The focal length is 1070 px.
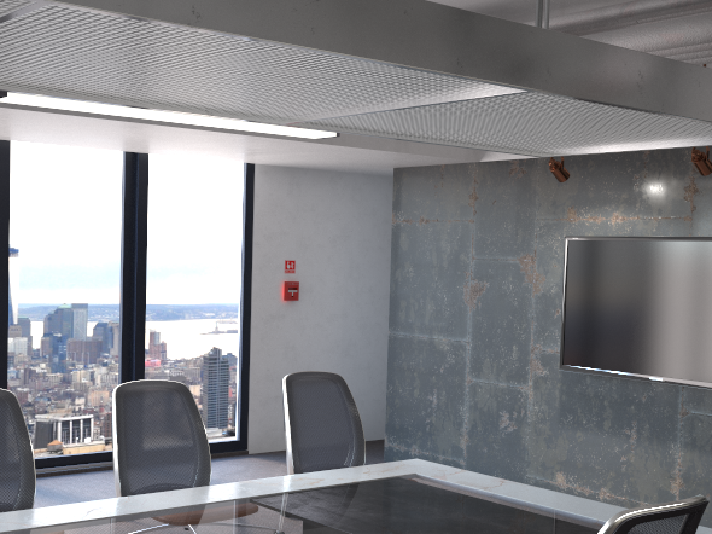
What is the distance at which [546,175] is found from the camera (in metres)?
7.98

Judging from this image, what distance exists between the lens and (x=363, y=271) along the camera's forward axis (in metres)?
10.2

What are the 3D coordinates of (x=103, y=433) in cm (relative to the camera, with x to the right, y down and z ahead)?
(-205, 135, 856)

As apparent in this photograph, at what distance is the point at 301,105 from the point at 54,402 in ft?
16.7

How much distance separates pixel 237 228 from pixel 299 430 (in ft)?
13.9

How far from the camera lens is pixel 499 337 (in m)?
8.29

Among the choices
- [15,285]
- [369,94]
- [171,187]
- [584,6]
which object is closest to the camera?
[369,94]

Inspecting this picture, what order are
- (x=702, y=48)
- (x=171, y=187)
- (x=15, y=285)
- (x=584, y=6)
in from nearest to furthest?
1. (x=702, y=48)
2. (x=584, y=6)
3. (x=15, y=285)
4. (x=171, y=187)

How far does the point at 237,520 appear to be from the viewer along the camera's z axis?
4.03 meters

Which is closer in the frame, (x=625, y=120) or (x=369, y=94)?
(x=369, y=94)

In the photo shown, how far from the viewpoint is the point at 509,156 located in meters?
8.25

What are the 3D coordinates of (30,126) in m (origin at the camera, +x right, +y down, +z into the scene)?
(-2.08, -0.90, 6.84)

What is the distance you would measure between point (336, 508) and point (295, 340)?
17.8ft

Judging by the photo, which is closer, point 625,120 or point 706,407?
point 625,120

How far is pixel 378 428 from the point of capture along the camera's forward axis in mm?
10372

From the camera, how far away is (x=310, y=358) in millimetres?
9807

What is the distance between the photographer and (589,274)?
24.6 ft

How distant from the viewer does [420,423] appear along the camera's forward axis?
29.3 feet

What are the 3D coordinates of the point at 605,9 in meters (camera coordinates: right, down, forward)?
(1.37, -1.41, 6.02)

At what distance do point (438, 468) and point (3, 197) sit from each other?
440cm

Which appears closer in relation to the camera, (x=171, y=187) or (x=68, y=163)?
(x=68, y=163)

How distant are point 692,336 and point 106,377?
4511 mm

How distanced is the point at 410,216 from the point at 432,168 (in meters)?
0.46
